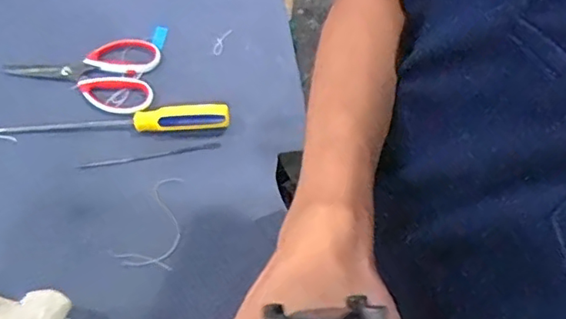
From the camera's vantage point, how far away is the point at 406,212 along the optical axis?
1.069 feet

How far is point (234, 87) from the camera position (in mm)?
731

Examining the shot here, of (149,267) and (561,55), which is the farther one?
(149,267)

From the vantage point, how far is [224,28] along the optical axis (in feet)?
2.55

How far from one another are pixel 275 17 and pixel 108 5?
0.51 metres

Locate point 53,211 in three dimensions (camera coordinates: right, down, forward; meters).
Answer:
(-0.267, 0.060, 0.676)

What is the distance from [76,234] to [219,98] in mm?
233

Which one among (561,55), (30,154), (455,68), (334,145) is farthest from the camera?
(30,154)

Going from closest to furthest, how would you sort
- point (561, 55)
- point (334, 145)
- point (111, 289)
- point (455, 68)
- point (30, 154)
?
point (561, 55) → point (455, 68) → point (334, 145) → point (111, 289) → point (30, 154)

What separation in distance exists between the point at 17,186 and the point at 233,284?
28.3 cm

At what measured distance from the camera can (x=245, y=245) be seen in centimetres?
67.0

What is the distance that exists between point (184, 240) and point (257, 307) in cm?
41.3

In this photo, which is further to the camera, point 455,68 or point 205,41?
point 205,41

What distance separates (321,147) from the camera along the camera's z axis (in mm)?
324

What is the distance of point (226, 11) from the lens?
80.9cm

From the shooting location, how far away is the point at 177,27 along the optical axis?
77.2 centimetres

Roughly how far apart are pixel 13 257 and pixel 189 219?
0.651 ft

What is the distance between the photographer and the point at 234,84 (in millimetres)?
734

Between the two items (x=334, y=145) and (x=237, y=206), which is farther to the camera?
(x=237, y=206)

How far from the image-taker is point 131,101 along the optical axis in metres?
0.73

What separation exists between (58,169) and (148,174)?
109 mm

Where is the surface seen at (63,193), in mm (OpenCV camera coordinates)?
(-259, 40, 687)

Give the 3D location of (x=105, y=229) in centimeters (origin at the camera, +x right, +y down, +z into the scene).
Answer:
(-20.3, 8.0, 66.8)
